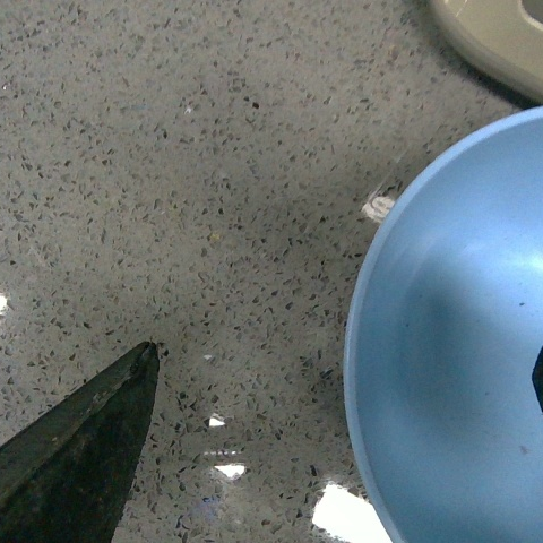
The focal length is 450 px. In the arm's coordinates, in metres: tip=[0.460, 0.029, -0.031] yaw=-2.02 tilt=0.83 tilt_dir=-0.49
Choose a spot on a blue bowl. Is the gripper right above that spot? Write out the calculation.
Blue bowl: at (519, 246)
Where the gripper would land: (345, 359)
Gap right in the picture ≈ 0.067 m
Gap up in the picture ≈ 0.045 m
Picture right, in the arm's axes = (cos(yaw), sin(yaw)) = (cos(-2.02), sin(-2.02)) = (-0.434, -0.901)
Picture up, in the arm's axes = (-sin(yaw), cos(yaw)) = (0.901, -0.434)
Move = gap right × picture right + gap up × picture up = 0.067 × (-0.434, -0.901) + 0.045 × (0.901, -0.434) = (0.011, -0.080) m
Target = tip + move = (0.460, 0.029) + (0.011, -0.080) = (0.471, -0.051) m
Distance to move = √(0.011² + (-0.080)²) = 0.081 m
Lined up (within 0.02 m)? 0.081 ≥ 0.02, so no
